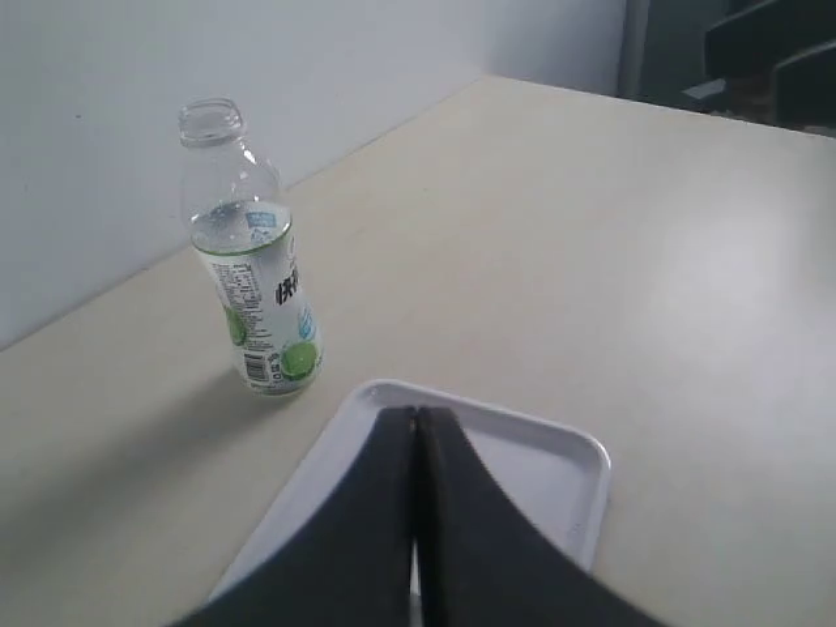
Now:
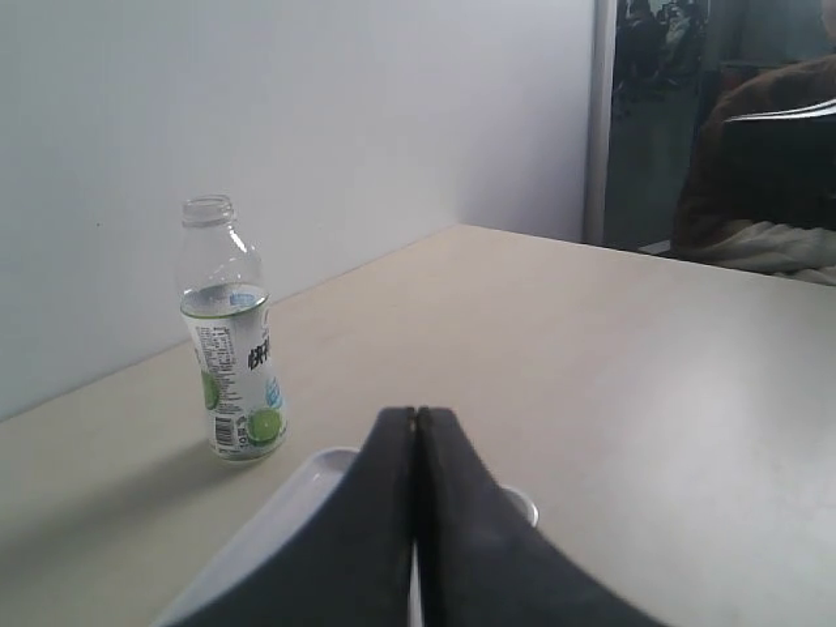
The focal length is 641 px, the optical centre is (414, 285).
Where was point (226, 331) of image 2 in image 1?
[248, 267]
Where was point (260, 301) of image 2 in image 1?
[284, 228]
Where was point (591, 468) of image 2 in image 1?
[663, 399]
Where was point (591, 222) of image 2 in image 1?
[628, 60]
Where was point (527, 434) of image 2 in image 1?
[588, 356]
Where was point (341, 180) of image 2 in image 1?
[354, 37]
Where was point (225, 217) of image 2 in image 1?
[233, 132]
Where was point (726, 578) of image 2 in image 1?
[824, 537]
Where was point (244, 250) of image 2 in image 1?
[258, 164]
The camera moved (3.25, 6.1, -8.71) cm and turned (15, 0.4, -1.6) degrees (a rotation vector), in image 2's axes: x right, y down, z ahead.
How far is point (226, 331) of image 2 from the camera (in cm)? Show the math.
In image 1: (248, 267)
Lens distortion: small
With the camera's turn undone = (248, 267) rotated by (-15, -0.4, 1.6) degrees = (237, 433)
Parallax in y = 433 - 331 = 102 px
Pixels from centre = 433 - 285 = 148 px
Depth = (focal length * move down - pixels from centre * move ahead) / parallax = (641 * 6.1 - 148 * (-8.71)) / 102 = (3910.1 - (-1289.08)) / 102 = 5199.18 / 102 = 51.0 cm
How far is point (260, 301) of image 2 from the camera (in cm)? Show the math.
In image 1: (284, 228)
Lens distortion: small
With the camera's turn undone = (284, 228) rotated by (-15, -0.4, 1.6) degrees = (277, 393)
Parallax in y = 393 - 301 = 92 px
Pixels from centre = 393 - 285 = 108 px
Depth = (focal length * move down - pixels from centre * move ahead) / parallax = (641 * 6.1 - 108 * (-8.71)) / 92 = (3910.1 - (-940.68)) / 92 = 4850.78 / 92 = 52.7 cm
